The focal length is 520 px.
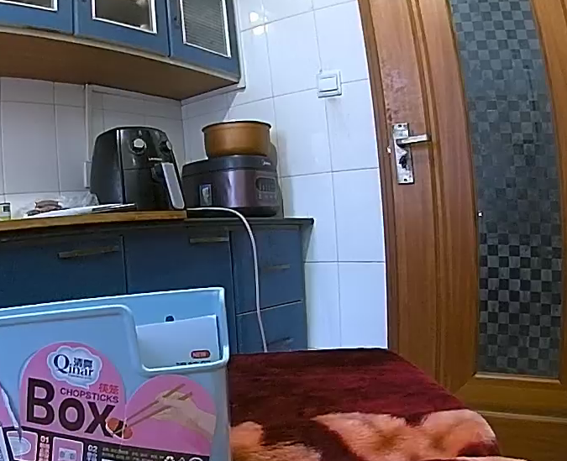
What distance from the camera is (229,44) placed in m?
1.82

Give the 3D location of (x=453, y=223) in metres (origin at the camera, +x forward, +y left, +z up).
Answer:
(1.426, -0.483, 0.038)

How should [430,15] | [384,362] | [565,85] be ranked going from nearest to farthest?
[384,362] < [565,85] < [430,15]

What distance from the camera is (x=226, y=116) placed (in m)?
1.92

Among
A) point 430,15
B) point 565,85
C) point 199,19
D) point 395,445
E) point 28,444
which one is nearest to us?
point 28,444

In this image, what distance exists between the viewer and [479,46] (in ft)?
4.55

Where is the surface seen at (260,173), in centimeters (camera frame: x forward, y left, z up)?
(165.2, 6.9, 18.5)

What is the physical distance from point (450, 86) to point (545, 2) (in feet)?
1.40

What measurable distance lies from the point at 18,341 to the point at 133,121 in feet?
5.44

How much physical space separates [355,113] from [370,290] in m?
0.58

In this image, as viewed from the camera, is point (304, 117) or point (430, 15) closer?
point (430, 15)

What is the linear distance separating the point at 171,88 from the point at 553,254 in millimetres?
1375

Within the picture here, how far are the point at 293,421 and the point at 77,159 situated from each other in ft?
4.74

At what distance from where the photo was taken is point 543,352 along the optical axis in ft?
4.32

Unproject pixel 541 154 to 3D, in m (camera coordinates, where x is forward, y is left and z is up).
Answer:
(1.324, -0.722, 0.255)

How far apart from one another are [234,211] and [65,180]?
0.57 meters

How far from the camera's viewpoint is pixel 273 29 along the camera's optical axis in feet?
5.90

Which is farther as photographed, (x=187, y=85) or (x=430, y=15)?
(x=187, y=85)

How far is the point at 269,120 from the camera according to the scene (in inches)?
71.87

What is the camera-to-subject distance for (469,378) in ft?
4.60

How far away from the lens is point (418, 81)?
57.30 inches

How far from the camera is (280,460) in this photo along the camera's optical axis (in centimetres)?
31.4

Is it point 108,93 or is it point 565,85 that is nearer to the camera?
point 565,85
